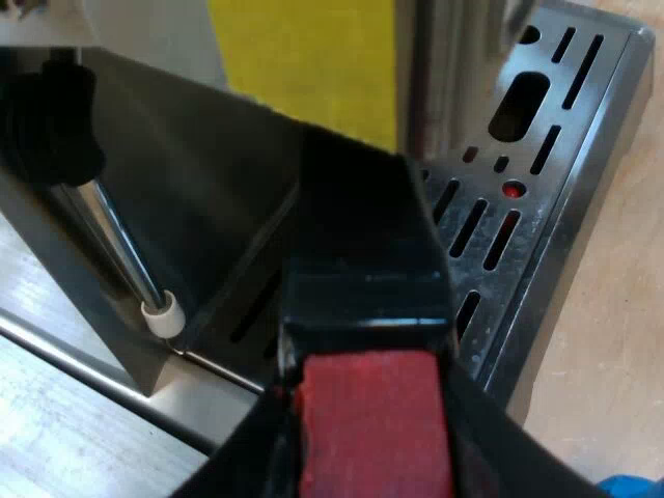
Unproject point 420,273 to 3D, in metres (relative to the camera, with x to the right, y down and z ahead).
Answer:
(0.012, 0.001, 0.095)

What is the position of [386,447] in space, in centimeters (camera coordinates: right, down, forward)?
(0.6, 2.4, 8.4)

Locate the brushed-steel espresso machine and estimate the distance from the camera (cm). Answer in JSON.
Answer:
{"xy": [188, 177], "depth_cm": 22.6}

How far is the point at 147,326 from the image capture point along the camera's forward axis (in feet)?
0.78

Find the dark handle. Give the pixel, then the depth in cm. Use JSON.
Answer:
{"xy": [358, 239], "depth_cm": 10.1}

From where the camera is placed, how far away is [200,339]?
0.852 feet

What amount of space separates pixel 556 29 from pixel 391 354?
346mm

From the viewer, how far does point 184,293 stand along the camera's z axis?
0.810ft

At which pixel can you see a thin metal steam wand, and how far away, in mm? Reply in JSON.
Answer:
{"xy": [114, 245], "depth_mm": 196}

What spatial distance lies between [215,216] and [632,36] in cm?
27.5

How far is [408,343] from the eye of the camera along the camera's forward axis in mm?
92

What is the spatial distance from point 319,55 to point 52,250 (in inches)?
5.56

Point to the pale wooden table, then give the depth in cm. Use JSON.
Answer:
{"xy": [612, 311], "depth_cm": 32.5}

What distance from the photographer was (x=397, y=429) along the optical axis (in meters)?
0.09

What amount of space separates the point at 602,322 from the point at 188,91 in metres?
0.23

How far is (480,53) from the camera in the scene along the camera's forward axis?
0.247ft

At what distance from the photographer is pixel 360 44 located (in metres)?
0.07

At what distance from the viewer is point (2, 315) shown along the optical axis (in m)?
0.28

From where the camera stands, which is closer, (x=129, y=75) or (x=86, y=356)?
(x=129, y=75)

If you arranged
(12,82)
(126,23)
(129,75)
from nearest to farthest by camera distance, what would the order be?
(126,23), (12,82), (129,75)

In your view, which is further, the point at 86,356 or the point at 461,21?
the point at 86,356
